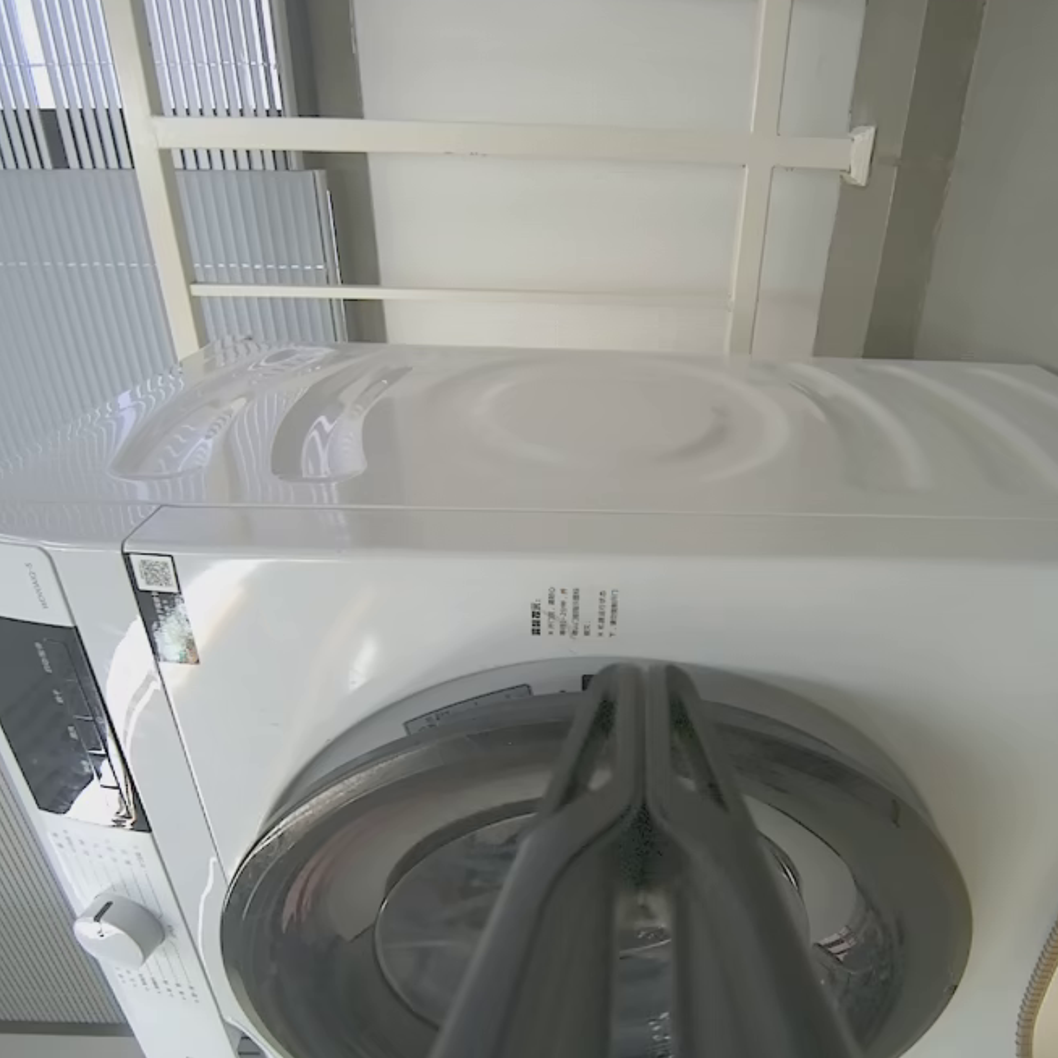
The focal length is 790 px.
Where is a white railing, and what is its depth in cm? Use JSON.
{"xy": [759, 148], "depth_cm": 95.9}
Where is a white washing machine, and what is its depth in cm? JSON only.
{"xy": [292, 588], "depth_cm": 37.9}
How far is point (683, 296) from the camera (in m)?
1.072
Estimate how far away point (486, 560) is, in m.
0.372
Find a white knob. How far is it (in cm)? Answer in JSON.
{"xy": [120, 932], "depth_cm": 50.8}
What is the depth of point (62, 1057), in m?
1.866
